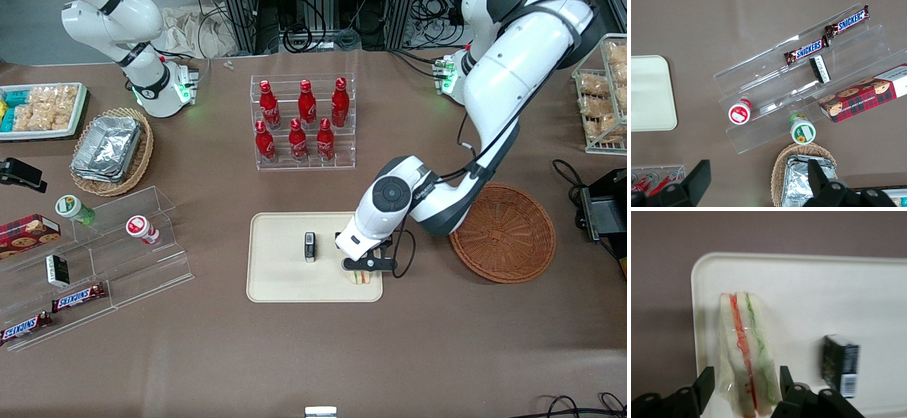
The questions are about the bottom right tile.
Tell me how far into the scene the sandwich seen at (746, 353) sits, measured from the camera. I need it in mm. 177
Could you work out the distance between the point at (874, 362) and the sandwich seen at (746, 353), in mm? 226
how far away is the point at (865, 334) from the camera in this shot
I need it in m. 0.27
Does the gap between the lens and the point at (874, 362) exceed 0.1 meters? yes
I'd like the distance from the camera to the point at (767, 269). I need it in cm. 23
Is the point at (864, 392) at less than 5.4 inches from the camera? no
